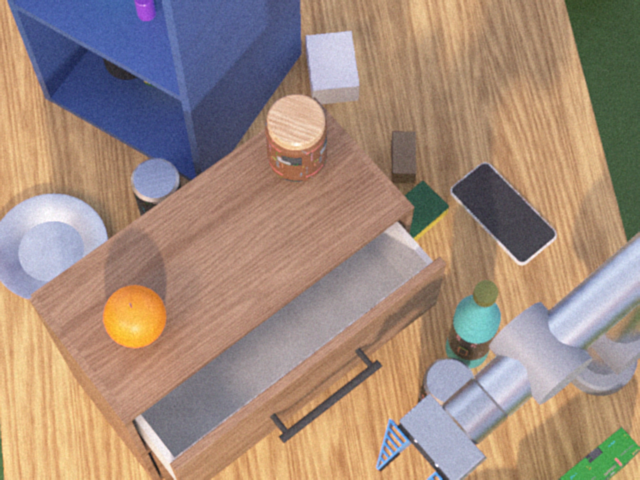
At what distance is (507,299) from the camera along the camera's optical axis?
191.2 centimetres

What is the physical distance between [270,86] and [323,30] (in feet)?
0.47

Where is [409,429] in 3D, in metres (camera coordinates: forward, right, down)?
(1.447, 0.096, 0.203)

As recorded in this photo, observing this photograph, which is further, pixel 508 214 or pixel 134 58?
pixel 508 214

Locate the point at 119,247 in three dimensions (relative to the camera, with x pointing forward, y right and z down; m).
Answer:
(1.592, -0.236, 0.009)

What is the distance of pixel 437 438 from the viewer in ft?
4.72

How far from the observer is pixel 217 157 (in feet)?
6.39

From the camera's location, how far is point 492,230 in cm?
194.3

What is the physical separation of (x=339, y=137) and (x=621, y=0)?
5.317 feet

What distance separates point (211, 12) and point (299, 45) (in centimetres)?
40.8

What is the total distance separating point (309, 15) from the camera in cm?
208.7

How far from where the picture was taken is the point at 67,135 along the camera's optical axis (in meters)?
2.01

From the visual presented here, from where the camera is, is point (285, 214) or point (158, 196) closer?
point (285, 214)

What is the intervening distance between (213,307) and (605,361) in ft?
1.74

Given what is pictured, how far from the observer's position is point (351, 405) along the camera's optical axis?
1.85 metres

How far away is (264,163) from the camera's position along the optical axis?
163.4 centimetres

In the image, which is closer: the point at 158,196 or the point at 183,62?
the point at 183,62
